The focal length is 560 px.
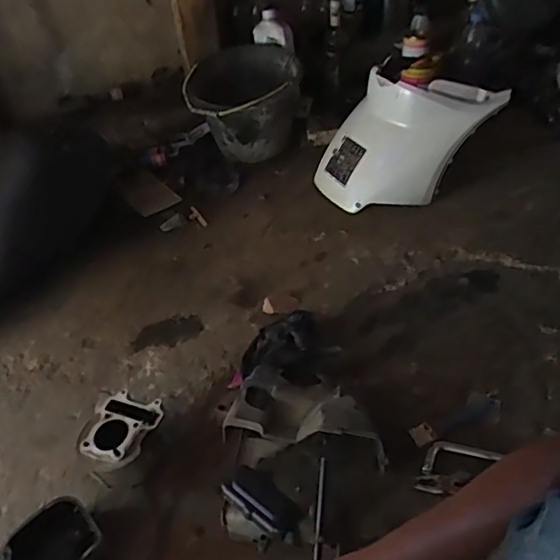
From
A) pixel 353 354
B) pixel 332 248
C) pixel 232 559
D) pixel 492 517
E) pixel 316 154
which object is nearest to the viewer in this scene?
pixel 492 517

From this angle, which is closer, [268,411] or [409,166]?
[268,411]

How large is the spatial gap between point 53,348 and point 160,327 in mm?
215

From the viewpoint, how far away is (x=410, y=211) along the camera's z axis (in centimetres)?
119.6

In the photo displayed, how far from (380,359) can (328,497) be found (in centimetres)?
25.5

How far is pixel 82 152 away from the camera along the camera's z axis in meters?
1.243

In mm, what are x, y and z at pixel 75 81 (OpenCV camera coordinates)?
(-533, -517, 1459)

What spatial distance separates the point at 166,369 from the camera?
998mm

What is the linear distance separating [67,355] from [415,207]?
2.525 feet

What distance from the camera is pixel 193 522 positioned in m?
0.790

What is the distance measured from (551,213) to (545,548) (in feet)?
3.437

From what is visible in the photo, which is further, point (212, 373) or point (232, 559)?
point (212, 373)

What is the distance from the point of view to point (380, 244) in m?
1.136

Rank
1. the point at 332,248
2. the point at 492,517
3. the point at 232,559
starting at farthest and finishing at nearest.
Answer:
the point at 332,248, the point at 232,559, the point at 492,517

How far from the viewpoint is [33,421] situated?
95.9 centimetres

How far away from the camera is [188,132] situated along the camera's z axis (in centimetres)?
150.8

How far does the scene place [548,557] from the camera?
0.256m

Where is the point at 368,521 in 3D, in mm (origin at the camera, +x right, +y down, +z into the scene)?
(126, 344, 798)

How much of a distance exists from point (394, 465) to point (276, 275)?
1.404 feet

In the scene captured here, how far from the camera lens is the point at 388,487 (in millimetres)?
805

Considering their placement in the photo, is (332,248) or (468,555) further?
(332,248)

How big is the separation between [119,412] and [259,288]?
0.354 meters

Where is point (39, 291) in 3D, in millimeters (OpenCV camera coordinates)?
(-505, 23, 1179)
